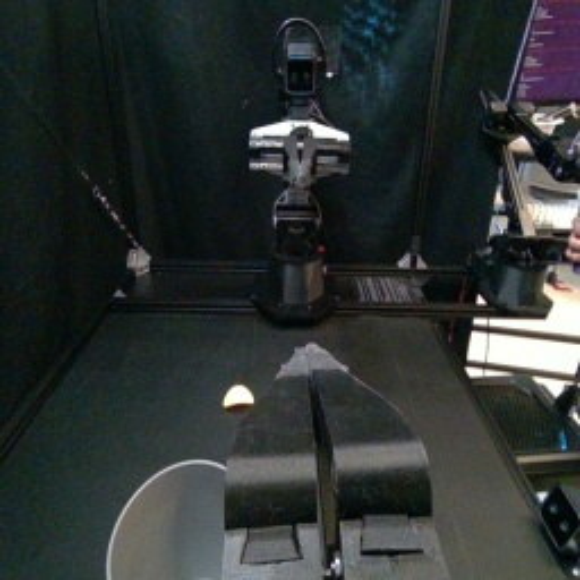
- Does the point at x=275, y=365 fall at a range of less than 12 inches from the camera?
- no
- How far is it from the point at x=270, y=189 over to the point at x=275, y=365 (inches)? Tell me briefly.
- Measured point to point, the point at x=270, y=189 and the point at x=275, y=365 are 19.0 inches apart.
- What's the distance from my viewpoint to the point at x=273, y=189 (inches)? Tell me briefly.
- The point at x=273, y=189 has a depth from the camera of 40.5 inches.
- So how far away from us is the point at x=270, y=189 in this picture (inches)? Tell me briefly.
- Seen from the camera, the point at x=270, y=189 lies at a depth of 40.5 inches.
